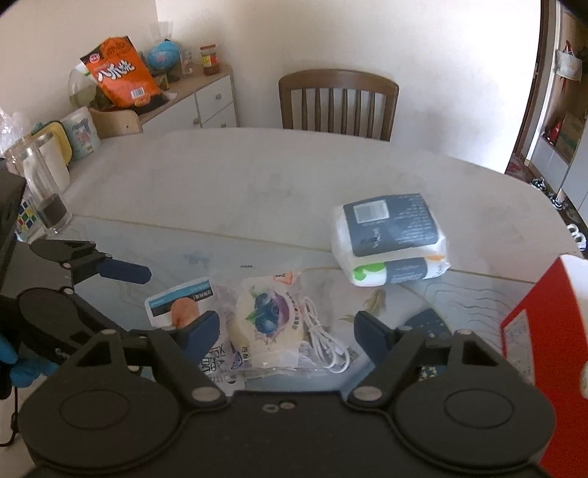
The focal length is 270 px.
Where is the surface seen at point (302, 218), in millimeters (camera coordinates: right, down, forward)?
(18, -40, 336)

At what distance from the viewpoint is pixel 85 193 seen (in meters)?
0.425

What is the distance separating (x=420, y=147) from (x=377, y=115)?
0.250m

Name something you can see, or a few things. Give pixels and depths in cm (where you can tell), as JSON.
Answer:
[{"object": "white cable", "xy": [323, 338]}, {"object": "orange snack bag", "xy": [117, 70], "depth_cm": 49.7}, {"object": "pouch", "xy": [183, 305], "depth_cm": 23.7}, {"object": "sideboard", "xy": [191, 99], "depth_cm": 78.2}, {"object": "glass jug", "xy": [44, 191]}, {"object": "cake", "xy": [268, 324], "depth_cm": 19.7}]

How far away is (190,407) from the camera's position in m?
0.050

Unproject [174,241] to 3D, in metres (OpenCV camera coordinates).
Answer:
(-0.140, -0.011, 0.318)

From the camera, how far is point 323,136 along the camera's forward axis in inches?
19.23

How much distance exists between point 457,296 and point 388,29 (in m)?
1.006

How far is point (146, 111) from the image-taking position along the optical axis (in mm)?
621

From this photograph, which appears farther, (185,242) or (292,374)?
(185,242)

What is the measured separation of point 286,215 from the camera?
34.0cm

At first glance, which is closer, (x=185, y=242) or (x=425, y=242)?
(x=425, y=242)

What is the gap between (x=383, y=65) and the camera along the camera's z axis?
0.832 m

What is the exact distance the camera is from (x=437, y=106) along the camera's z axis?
880mm

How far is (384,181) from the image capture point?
384 mm

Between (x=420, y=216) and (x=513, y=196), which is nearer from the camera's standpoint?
(x=420, y=216)

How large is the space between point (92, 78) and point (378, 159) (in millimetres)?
808

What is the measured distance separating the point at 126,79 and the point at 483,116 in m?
1.288
